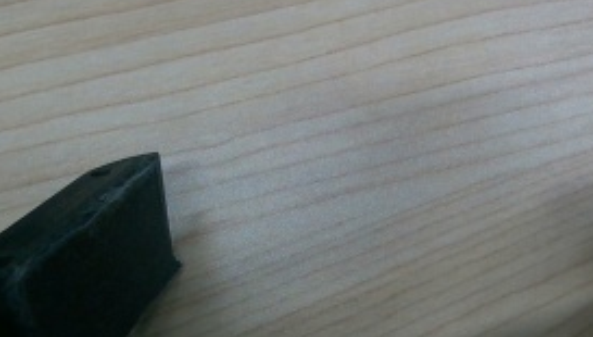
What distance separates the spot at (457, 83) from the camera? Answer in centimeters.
approximately 10.7 cm
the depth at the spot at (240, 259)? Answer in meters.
approximately 0.097 m
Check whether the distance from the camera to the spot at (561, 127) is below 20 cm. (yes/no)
yes
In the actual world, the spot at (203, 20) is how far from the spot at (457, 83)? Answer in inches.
approximately 2.6 in
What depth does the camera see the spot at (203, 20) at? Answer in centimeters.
approximately 12.2 cm
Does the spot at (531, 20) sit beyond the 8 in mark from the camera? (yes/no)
no
